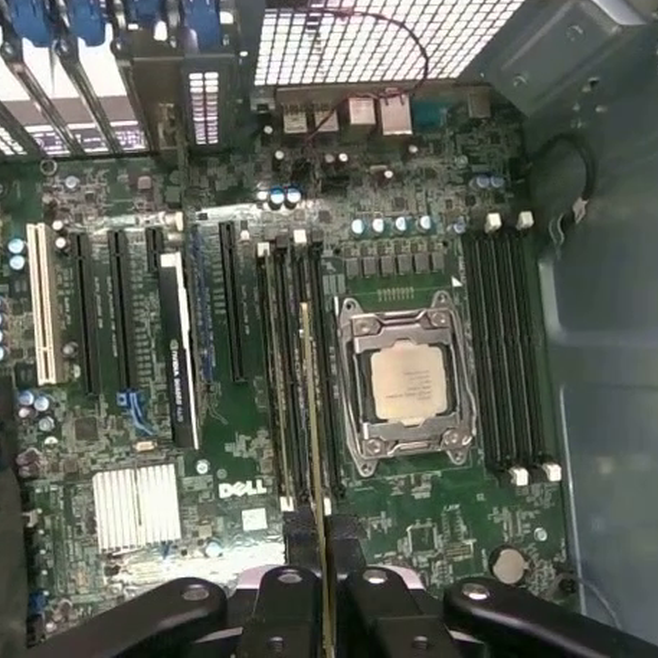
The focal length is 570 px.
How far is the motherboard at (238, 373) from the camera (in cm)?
32.7
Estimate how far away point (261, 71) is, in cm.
28.0
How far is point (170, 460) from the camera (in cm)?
31.6
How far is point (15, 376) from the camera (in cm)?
30.4
